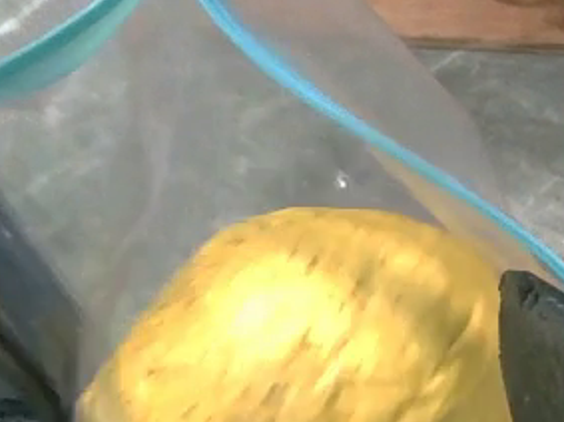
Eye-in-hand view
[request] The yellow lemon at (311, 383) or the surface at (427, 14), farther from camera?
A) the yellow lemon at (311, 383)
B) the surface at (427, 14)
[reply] B
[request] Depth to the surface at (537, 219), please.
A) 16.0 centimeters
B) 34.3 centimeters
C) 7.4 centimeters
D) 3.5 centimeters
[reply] B
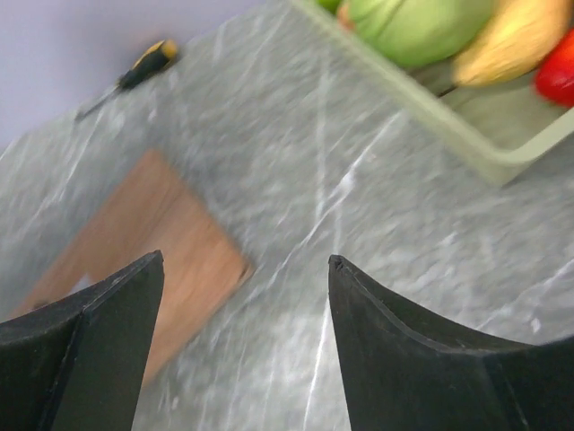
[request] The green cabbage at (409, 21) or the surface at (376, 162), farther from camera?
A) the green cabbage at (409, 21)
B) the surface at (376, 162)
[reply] B
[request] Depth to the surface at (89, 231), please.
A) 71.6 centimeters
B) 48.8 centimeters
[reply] B
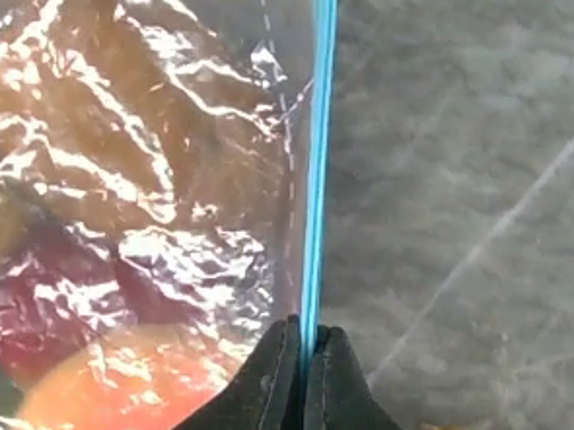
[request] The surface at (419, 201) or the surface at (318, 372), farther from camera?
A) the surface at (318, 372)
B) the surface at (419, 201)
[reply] B
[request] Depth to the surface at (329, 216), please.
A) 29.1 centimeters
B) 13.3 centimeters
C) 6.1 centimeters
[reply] A
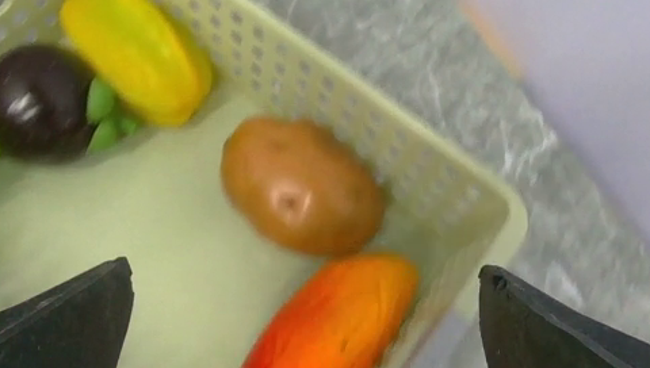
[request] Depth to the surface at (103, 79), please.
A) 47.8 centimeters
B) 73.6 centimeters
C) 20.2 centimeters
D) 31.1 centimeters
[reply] D
